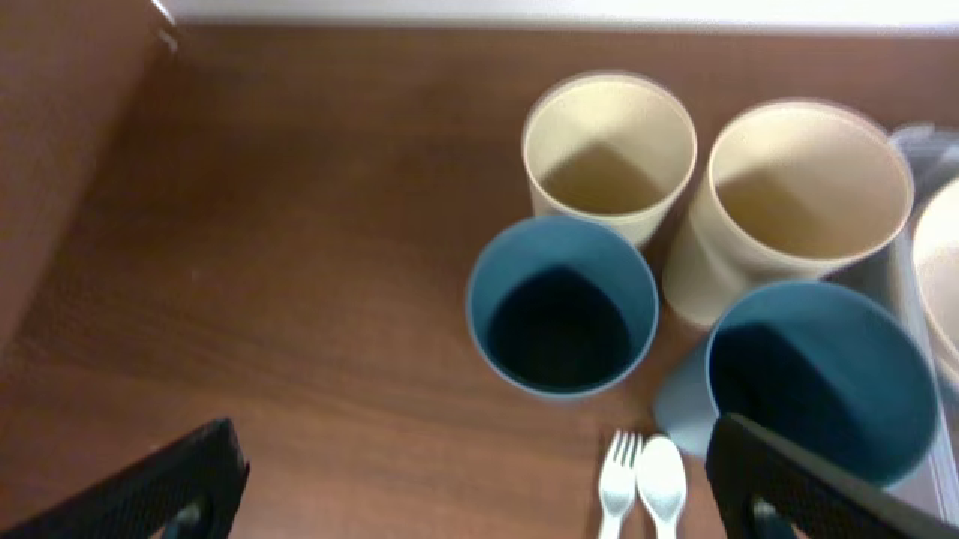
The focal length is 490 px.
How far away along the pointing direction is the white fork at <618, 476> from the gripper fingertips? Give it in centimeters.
approx. 17.7 centimeters
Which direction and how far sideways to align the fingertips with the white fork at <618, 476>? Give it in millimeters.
99 millimeters right
